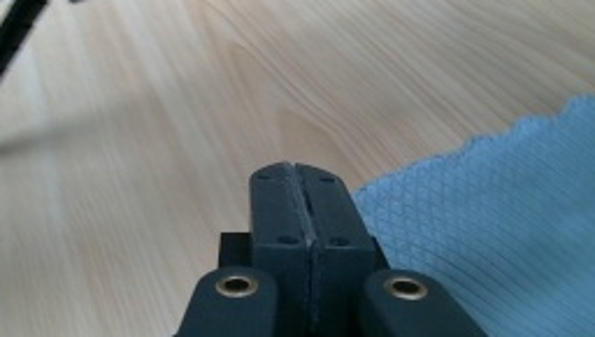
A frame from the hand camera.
Q: How far from the camera would you say the cloth seen at <572, 201> is? Give it in cm.
A: 18.3 centimeters
Q: Is the point at <124, 24> farther from the camera than the point at <126, 298>, or is it the other way around?
A: The point at <124, 24>
Q: Give me the range from the camera to the point at <56, 110>. Give it in cm.
A: 24.0 centimeters
Q: Range to the point at <228, 42>? Give it in cm.
A: 26.4 centimeters
Q: Roughly how far is the point at <124, 24> from the cloth seen at <572, 201> in the actual scene? Give it in cm.
A: 23.6 centimeters
Q: Estimate depth: the point at <205, 249>. Give it in cm.
A: 18.5 centimeters
Q: what depth is the point at <368, 3> at
Give it in cm.
A: 27.7 centimeters
